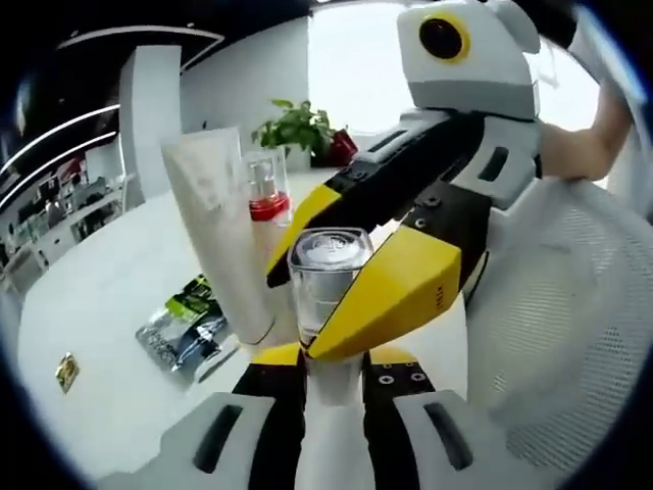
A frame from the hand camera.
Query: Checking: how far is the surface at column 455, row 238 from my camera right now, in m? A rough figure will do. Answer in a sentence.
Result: The surface at column 455, row 238 sits 0.05 m from the camera.
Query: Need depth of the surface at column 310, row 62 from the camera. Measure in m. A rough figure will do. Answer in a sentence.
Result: From the viewpoint of this photo, the surface at column 310, row 62 is 1.79 m away.
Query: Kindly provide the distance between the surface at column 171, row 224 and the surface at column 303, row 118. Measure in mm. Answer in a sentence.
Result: As the crow flies, the surface at column 171, row 224 to the surface at column 303, row 118 is 669 mm.
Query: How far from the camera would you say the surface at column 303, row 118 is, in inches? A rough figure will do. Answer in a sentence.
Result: Along the camera's viewing axis, the surface at column 303, row 118 is 32 in out.
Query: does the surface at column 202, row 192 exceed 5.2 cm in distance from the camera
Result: Yep
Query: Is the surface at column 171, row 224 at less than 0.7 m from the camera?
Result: Yep
